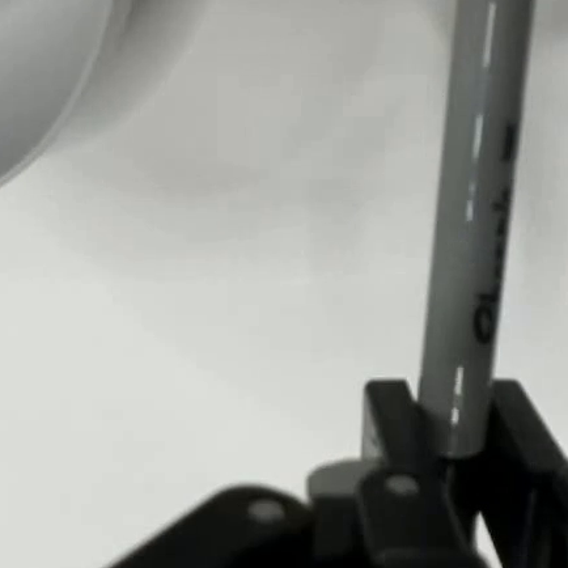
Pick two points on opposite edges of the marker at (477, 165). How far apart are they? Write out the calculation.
Real size: about 1.1 cm
Opposite edges: (442, 161), (513, 169)
Apparent size = sqrt((513 - 442)^2 + (169 - 161)^2) = 71 px
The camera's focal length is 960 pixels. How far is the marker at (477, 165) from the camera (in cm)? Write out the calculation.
Depth = focal length * real size / apparent size = 960 * 1.1 / 71 = 14.9 cm
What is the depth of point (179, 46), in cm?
28.3
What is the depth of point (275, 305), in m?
0.32
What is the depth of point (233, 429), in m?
0.35
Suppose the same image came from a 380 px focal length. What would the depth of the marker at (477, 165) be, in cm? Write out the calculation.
Depth = focal length * real size / apparent size = 380 * 1.1 / 71 = 5.9 cm
